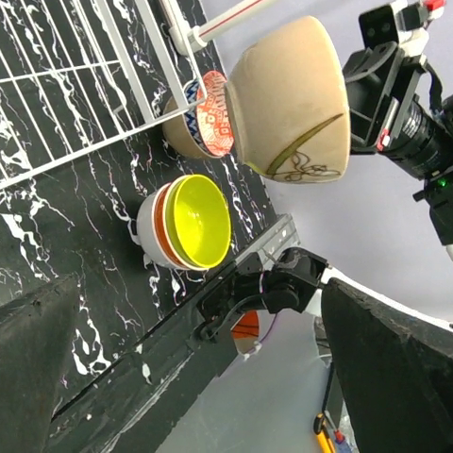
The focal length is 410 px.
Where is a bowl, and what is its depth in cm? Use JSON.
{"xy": [196, 208], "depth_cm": 53.9}
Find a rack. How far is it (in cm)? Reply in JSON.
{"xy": [27, 21], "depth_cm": 44.5}
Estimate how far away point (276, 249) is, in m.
0.82
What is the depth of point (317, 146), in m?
0.26
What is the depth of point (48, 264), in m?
0.41
